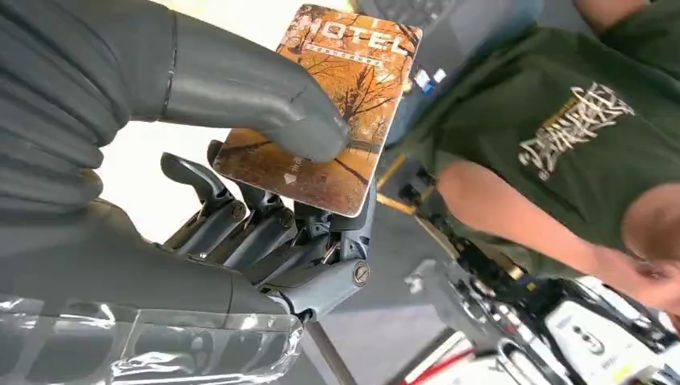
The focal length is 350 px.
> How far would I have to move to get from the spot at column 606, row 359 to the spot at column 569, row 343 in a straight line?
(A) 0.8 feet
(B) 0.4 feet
(B) 0.4 feet
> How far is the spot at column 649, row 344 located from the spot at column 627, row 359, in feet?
0.4 feet
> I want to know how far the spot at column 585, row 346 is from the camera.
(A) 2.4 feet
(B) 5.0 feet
(B) 5.0 feet
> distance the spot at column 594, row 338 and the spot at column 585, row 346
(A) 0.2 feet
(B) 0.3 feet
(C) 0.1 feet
(A) 0.2 feet
